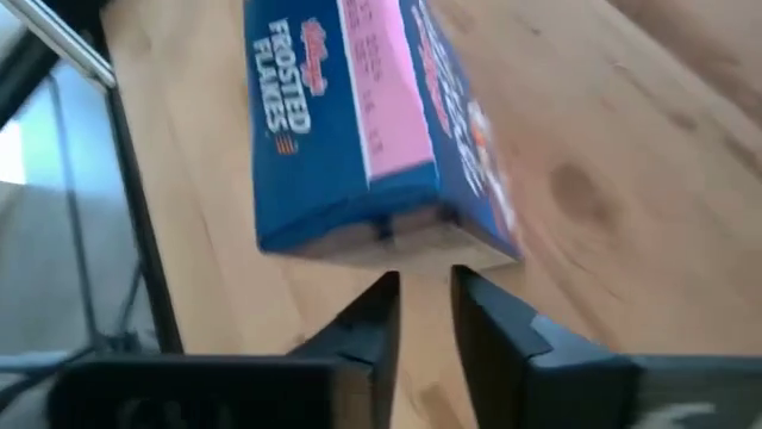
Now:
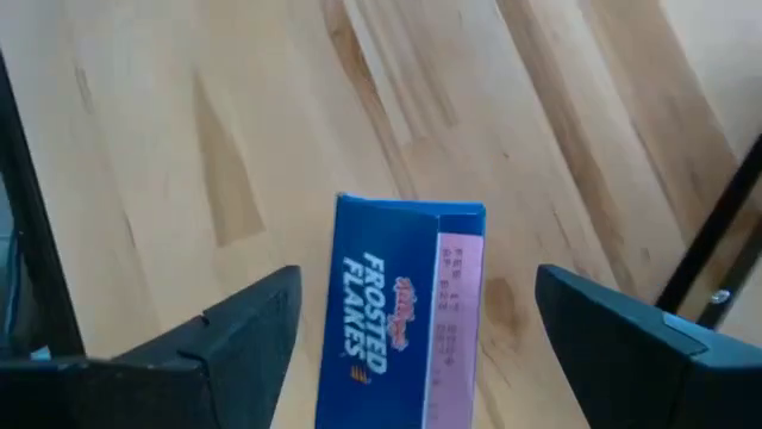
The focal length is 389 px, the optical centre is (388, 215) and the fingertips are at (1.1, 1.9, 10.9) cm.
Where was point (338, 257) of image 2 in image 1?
[250, 47]
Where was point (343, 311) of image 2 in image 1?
[260, 91]
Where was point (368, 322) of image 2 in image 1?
[283, 86]
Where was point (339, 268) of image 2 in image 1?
[252, 56]
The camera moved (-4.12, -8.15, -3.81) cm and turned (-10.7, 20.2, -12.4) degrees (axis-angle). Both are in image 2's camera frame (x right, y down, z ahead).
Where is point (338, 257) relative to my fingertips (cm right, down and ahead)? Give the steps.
Same point in image 1: (250, 47)
Lens distortion: small
With the camera's turn undone = (250, 47) rotated by (10.7, -20.2, 12.4) degrees = (100, -154)
Disparity in y = -154 - 257 = -411 px
Pixels from centre = -154 - 215 = -369 px
Depth = (focal length · move down - pixels from centre · move ahead) / disparity = (389 · (-8.15) - (-369) · (-3.81)) / (-411) = (-3170.35 - 1405.89) / (-411) = -4576.24 / (-411) = 11.1 cm
Right of the camera = (x - centre x) · depth / focal length = (338 - 388) · 11.1 / 389 = -1.4 cm
Down from the camera = (y - centre y) · depth / focal length = (257 - 215) · 11.1 / 389 = 1.2 cm
From the fingertips = (right, down, depth) - fingertips = (-1.4, 1.2, 11.1) - (1.1, 1.9, 10.9) = (-2.5, -0.7, 0.2) cm
Is that point where the fingertips would close? maybe
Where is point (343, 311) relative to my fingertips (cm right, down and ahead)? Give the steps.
Same point in image 1: (260, 91)
Lens distortion: small
With the camera's turn undone = (260, 91) rotated by (10.7, -20.2, 12.4) degrees = (108, -84)
Disparity in y = -84 - 311 = -395 px
Pixels from centre = -84 - 215 = -299 px
Depth = (focal length · move down - pixels from centre · move ahead) / disparity = (389 · (-8.15) - (-299) · (-3.81)) / (-395) = (-3170.35 - 1139.19) / (-395) = -4309.54 / (-395) = 10.9 cm
Right of the camera = (x - centre x) · depth / focal length = (343 - 388) · 10.9 / 389 = -1.3 cm
Down from the camera = (y - centre y) · depth / focal length = (311 - 215) · 10.9 / 389 = 2.7 cm
From the fingertips = (right, down, depth) - fingertips = (-1.3, 2.7, 10.9) - (1.1, 1.9, 10.9) = (-2.4, 0.8, 0.0) cm
Is that point where the fingertips would close? maybe
